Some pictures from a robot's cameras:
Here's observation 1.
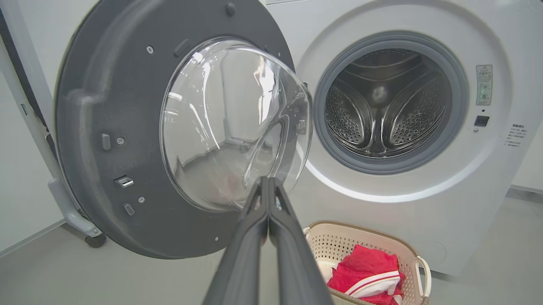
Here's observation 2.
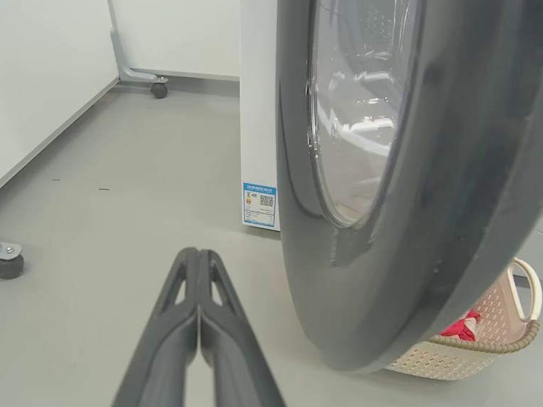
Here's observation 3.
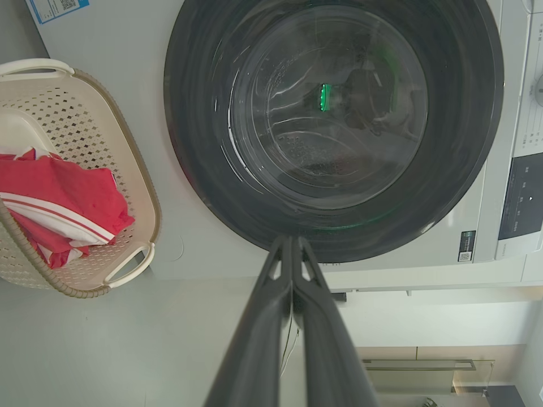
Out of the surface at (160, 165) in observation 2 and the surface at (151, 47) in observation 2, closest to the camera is the surface at (160, 165) in observation 2.
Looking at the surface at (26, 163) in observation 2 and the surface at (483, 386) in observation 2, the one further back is the surface at (26, 163) in observation 2.
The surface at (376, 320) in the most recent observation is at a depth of 280.1 cm.
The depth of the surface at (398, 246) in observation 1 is 51.7 cm.
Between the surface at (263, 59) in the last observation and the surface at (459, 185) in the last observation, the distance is 33.4 cm.
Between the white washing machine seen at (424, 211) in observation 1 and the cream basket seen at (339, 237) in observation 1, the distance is 22.1 cm.
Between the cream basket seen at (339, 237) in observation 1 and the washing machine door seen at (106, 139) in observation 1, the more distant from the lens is the cream basket.
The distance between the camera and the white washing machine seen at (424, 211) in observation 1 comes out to 49.9 cm.
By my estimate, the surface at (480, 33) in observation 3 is 30.6 cm from the camera.
